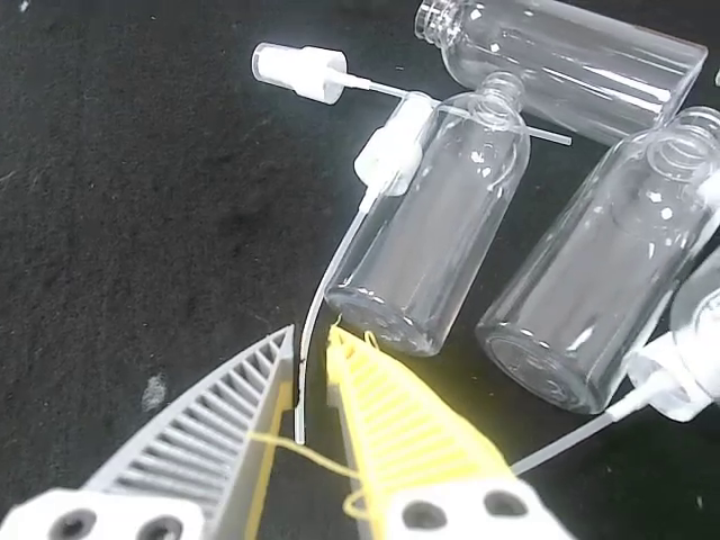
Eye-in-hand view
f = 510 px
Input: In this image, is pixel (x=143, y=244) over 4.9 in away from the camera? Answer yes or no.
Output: yes
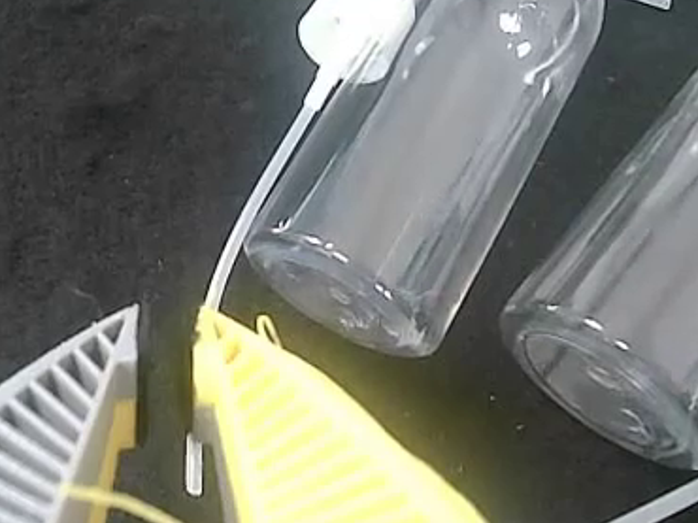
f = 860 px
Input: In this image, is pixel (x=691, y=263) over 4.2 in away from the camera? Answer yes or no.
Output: yes
